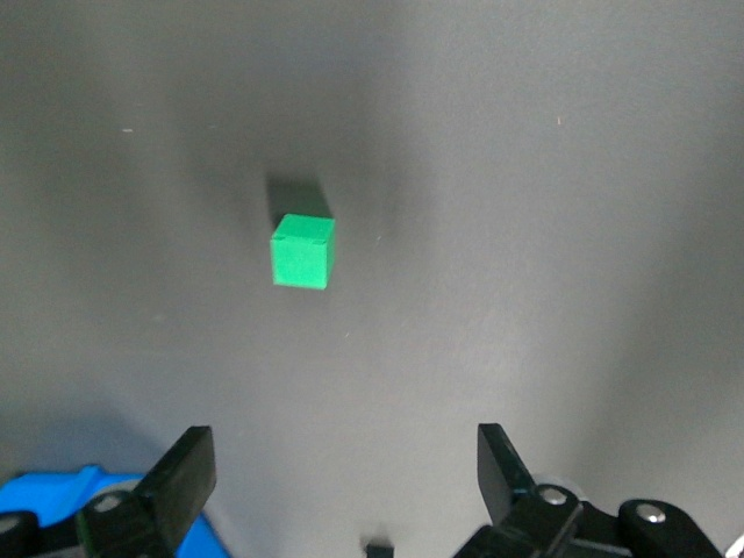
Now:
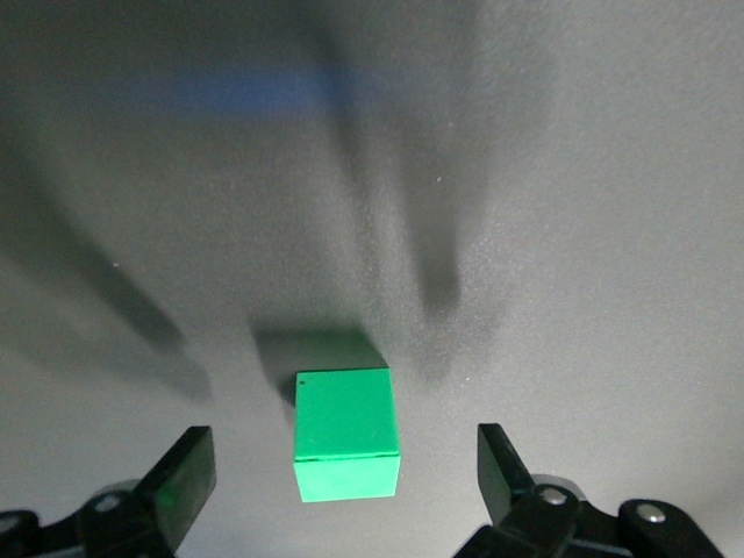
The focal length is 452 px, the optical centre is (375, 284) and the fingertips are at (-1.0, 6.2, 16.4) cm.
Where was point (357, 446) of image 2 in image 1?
[305, 237]
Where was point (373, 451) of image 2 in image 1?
[312, 238]
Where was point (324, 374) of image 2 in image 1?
[300, 217]
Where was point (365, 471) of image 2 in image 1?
[308, 254]
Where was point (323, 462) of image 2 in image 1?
[286, 239]
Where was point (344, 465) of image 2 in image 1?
[297, 245]
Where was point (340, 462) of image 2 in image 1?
[295, 241]
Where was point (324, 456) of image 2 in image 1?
[288, 236]
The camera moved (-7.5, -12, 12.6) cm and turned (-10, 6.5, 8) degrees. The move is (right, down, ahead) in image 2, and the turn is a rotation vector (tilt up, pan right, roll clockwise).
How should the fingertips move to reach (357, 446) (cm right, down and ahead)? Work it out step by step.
Match in image 1: (305, 237)
Lens distortion: small
Corrected for the turn = (305, 237) rotated by (10, -6.5, -8) degrees = (236, 168)
Disparity in y = 168 − 446 = -278 px
Pixels from centre = 168 − 284 = -116 px
Depth = (focal length × move down − pixels from centre × move ahead) / disparity = (452 × (-12) − (-116) × 12.6) / (-278) = (-5424 − (-1461.6)) / (-278) = -3962.4 / (-278) = 14.3 cm
Right of the camera = (x − centre x) × depth / focal length = (357 − 375) × 14.3 / 452 = -0.6 cm
Down from the camera = (y − centre y) × depth / focal length = (446 − 284) × 14.3 / 452 = 5.1 cm
From the fingertips = (right, down, depth) − fingertips = (-0.6, 5.1, 14.3) − (-1.0, 6.2, 16.4) = (0.4, -1.1, -2.1) cm
Between the fingers? maybe
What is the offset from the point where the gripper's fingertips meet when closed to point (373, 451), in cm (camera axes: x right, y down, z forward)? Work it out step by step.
Match in image 1: (312, 238)
Lens distortion: small
Corrected for the turn = (312, 238) rotated by (10, -6.5, -8) degrees = (244, 168)
Disparity in y = 168 − 451 = -283 px
Pixels from centre = 168 − 284 = -116 px
Depth = (focal length × move down − pixels from centre × move ahead) / disparity = (452 × (-12) − (-116) × 12.6) / (-283) = (-5424 − (-1461.6)) / (-283) = -3962.4 / (-283) = 14.0 cm
Right of the camera = (x − centre x) × depth / focal length = (373 − 375) × 14.0 / 452 = -0.1 cm
Down from the camera = (y − centre y) × depth / focal length = (451 − 284) × 14.0 / 452 = 5.2 cm
From the fingertips = (right, down, depth) − fingertips = (-0.1, 5.2, 14.0) − (-1.0, 6.2, 16.4) = (0.9, -1.0, -2.4) cm
Between the fingers? maybe
